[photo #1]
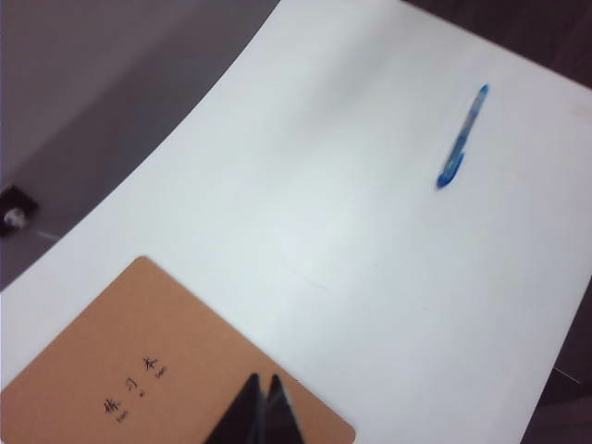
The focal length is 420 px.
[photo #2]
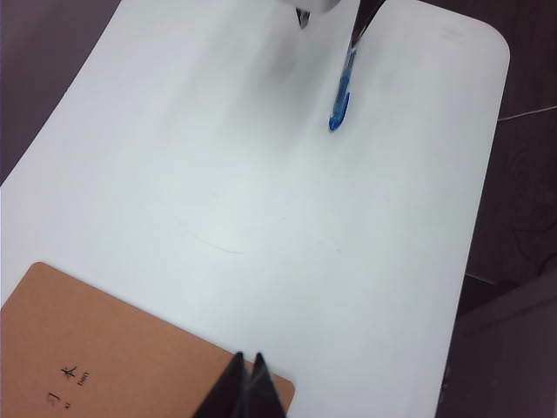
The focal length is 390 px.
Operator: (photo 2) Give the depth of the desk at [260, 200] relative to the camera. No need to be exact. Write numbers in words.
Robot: three hundred eighty-six millimetres
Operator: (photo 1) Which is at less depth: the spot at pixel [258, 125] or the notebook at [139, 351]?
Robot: the notebook at [139, 351]
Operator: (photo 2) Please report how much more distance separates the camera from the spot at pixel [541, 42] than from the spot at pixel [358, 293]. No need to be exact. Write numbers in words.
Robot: one thousand one hundred five millimetres
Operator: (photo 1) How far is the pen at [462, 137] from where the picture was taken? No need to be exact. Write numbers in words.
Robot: four hundred sixty-two millimetres
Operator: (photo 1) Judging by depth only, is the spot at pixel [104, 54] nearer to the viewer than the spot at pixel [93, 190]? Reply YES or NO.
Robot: YES
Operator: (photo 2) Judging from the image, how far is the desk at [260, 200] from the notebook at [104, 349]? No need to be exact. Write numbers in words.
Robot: one hundred eighty-six millimetres
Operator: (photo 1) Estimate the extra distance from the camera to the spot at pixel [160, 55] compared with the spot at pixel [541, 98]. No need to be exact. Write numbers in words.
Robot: three hundred seventy-three millimetres
